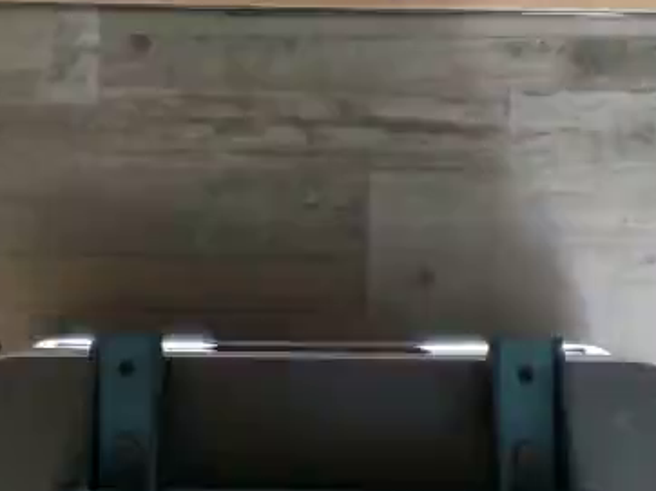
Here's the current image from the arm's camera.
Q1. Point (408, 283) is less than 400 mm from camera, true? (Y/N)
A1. N

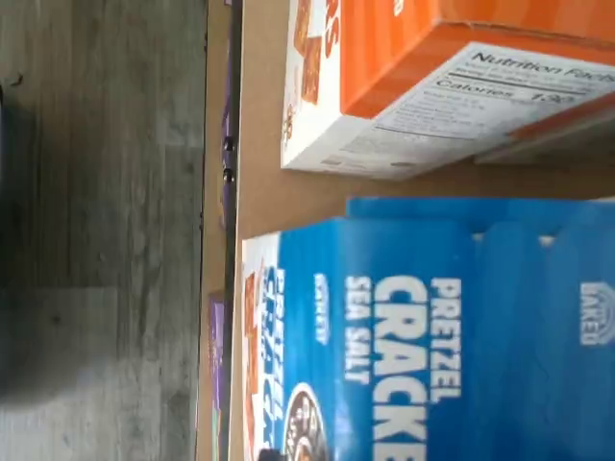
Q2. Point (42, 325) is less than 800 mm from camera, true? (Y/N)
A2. N

